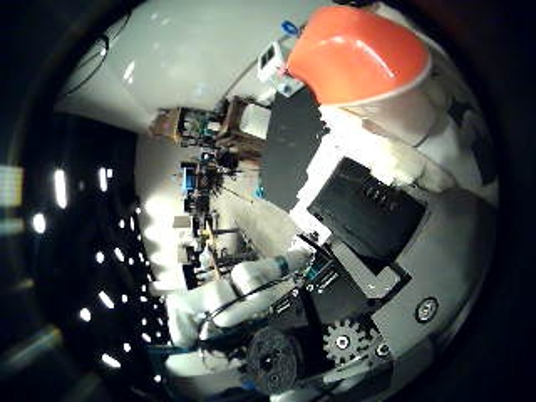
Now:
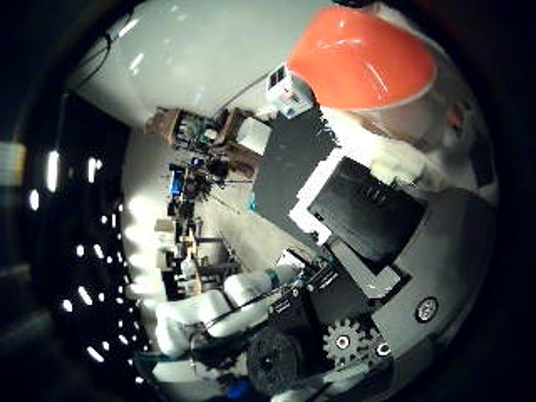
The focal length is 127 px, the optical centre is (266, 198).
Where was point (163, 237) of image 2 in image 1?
[182, 233]
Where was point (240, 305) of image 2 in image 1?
[246, 293]
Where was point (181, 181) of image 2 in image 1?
[194, 177]
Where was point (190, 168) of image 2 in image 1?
[200, 163]
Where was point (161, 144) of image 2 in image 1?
[170, 145]
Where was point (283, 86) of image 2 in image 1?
[275, 64]
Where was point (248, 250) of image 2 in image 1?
[264, 238]
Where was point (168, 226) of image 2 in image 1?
[185, 222]
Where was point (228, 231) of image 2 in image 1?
[244, 221]
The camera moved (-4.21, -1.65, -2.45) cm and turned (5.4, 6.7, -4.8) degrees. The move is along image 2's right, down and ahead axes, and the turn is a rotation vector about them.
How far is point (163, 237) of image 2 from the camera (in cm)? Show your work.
Same point in image 1: (182, 233)
Lens distortion: too large to triangulate
Depth by eye ≈ 474.5 cm
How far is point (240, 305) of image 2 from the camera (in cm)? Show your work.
Same point in image 1: (246, 293)
Lens distortion: too large to triangulate
Depth by eye ≈ 30.1 cm
